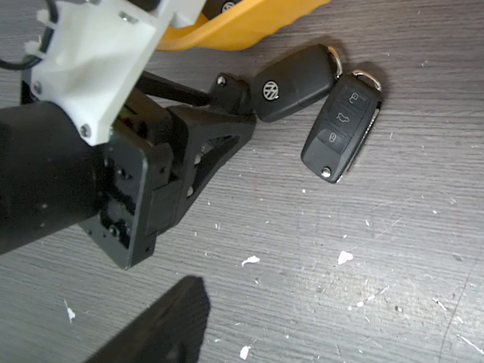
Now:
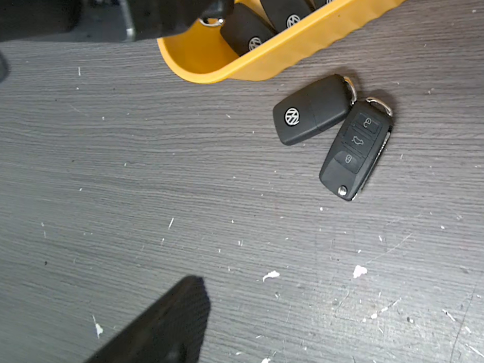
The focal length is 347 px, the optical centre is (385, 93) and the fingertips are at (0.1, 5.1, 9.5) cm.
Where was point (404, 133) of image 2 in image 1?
[394, 110]
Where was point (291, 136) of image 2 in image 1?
[270, 112]
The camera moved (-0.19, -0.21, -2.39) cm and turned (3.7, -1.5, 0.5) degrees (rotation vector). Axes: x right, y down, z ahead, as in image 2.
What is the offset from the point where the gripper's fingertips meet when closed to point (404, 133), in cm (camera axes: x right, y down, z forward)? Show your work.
Match in image 1: (394, 110)
Lens distortion: small
Without the rotation = (394, 110) rotated by (-3.7, 1.5, -0.5) degrees = (403, 132)
Shift in x = 403 - 404 = -1 px, too small to triangulate
Estimated depth ≈ 25.0 cm
Right of the camera ≈ 1.3 cm
Down from the camera ≈ 2.7 cm
From the fingertips = (right, down, depth) - fingertips = (1.3, 2.7, 25.0) - (0.1, 5.1, 9.5) = (1.2, -2.4, 15.5) cm
Between the fingers? no
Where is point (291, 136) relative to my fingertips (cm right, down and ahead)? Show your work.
Match in image 1: (270, 112)
Lens distortion: small, but non-square pixels can throw off triangulation
Estimated depth ≈ 26.4 cm
Right of the camera ≈ -7.1 cm
Down from the camera ≈ 3.0 cm
From the fingertips = (right, down, depth) - fingertips = (-7.1, 3.0, 26.4) - (0.1, 5.1, 9.5) = (-7.2, -2.1, 16.9) cm
Between the fingers? no
